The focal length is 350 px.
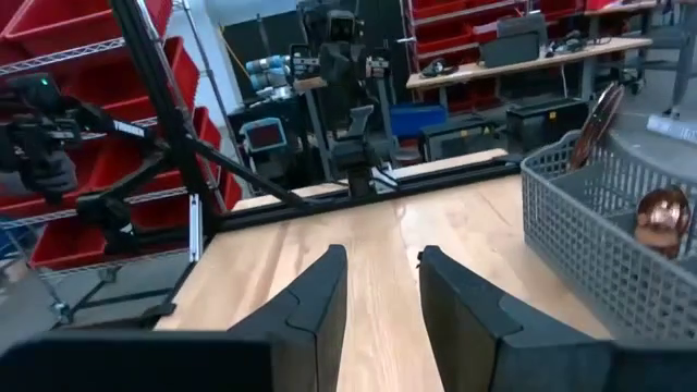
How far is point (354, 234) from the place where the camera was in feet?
2.329

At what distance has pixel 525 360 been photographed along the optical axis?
53 mm

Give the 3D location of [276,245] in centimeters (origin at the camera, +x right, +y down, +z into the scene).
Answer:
(-15.8, 9.9, 74.1)

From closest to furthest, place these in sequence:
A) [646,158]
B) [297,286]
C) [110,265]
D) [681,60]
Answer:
[297,286] < [646,158] < [110,265] < [681,60]

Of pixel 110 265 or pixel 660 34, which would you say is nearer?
pixel 110 265

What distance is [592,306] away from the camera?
1.346ft

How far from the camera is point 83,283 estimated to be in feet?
8.535

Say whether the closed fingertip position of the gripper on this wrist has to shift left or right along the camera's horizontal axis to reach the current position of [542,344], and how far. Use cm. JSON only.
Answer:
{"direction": "right", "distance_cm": 1.8}

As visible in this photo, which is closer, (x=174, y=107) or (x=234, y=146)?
(x=174, y=107)

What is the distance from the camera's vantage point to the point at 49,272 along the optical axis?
2.019 metres

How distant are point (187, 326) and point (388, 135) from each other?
2.864 meters

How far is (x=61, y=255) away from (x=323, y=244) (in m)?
2.085

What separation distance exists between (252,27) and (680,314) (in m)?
5.483

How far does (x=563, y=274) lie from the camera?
0.465 meters

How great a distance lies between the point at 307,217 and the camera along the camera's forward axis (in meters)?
0.835

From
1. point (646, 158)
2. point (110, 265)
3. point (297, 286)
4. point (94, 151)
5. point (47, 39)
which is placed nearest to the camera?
point (297, 286)

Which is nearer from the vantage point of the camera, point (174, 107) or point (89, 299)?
point (174, 107)

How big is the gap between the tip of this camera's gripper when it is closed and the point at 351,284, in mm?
466

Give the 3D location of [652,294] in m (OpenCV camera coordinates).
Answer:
(0.269, 0.086, 0.311)

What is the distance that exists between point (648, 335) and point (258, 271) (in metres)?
0.560

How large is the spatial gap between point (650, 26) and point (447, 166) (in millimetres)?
3756

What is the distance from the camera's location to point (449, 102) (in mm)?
3840

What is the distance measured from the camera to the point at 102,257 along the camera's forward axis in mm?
1982

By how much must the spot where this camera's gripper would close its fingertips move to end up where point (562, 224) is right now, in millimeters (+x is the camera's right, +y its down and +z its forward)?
(254, 15, 330)

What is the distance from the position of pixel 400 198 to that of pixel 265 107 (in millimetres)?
2400

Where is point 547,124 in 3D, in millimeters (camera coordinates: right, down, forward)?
(1415, -533, 2529)

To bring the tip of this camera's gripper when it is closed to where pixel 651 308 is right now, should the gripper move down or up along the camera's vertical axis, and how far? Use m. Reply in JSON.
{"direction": "down", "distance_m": 0.081}
